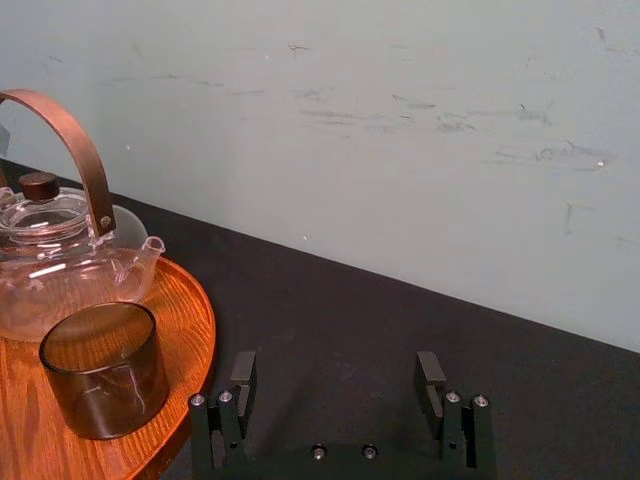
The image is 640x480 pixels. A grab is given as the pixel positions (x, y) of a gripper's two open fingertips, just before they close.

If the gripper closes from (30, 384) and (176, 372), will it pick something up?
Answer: Yes

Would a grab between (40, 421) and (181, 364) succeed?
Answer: Yes

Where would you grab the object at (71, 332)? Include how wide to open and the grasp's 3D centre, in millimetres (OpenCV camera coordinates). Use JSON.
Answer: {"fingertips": [[29, 394], [175, 344]], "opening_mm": 87, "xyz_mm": [-140, 80, 257]}

